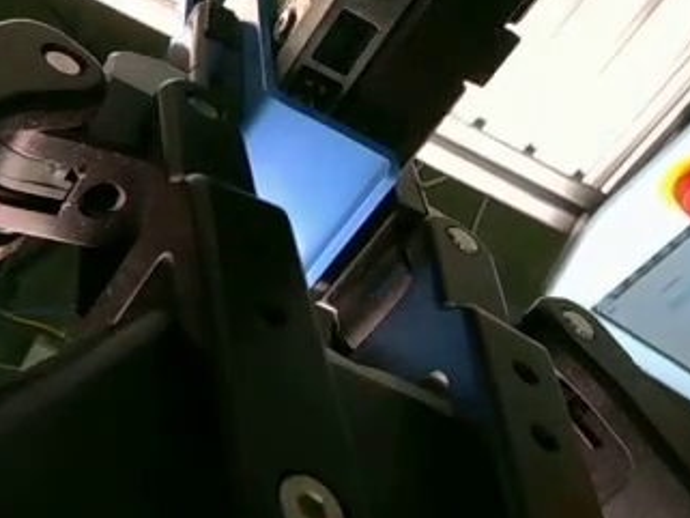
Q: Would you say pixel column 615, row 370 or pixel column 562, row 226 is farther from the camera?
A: pixel column 562, row 226
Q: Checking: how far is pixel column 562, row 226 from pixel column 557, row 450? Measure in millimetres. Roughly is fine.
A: ~520 mm
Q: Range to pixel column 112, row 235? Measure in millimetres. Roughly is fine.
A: ~111 mm
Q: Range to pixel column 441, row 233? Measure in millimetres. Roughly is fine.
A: ~131 mm
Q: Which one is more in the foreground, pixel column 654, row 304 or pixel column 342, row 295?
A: pixel column 342, row 295
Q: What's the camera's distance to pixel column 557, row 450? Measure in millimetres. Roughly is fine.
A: ~96 mm
